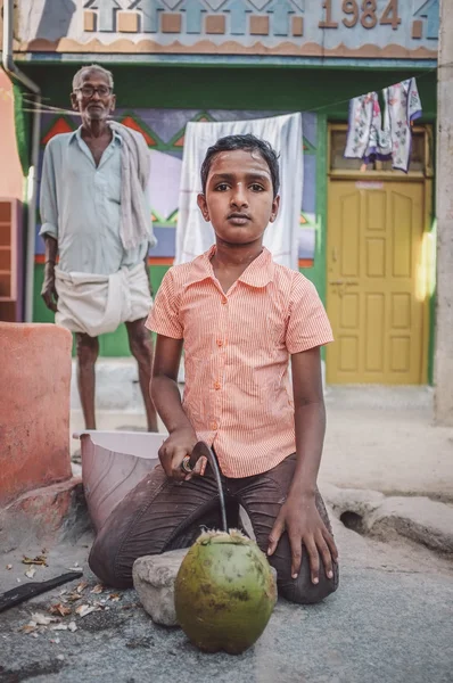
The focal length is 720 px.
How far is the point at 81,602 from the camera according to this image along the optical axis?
6.86ft

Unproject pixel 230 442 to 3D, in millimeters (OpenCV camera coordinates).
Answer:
(12, 308, 2207)

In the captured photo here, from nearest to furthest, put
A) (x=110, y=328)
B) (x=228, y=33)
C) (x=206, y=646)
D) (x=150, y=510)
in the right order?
1. (x=206, y=646)
2. (x=150, y=510)
3. (x=110, y=328)
4. (x=228, y=33)

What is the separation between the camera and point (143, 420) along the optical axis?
5.69 metres

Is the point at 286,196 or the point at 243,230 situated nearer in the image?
the point at 243,230

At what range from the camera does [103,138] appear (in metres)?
4.48

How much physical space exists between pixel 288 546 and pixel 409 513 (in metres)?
0.88

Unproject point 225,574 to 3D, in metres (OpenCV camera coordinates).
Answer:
(0.00, 0.53, 1.63)

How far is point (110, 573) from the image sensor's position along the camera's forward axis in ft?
7.01

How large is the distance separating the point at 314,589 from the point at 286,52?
5215 millimetres

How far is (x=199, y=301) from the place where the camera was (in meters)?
2.29

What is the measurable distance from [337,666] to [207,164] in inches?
60.3

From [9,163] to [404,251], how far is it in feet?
12.6

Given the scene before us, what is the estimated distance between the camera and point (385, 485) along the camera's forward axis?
3428 millimetres

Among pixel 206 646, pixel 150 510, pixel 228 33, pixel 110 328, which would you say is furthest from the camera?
pixel 228 33

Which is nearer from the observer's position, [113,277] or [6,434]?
[6,434]

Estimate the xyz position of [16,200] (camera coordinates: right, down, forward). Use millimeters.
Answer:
(-1895, -1269, 6504)

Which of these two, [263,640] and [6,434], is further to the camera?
[6,434]

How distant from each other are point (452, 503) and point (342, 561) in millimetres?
1004

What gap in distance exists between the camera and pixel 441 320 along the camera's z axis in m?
5.18

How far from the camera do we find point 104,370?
6.33 meters

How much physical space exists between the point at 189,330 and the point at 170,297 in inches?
5.7

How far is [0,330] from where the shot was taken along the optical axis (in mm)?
2551
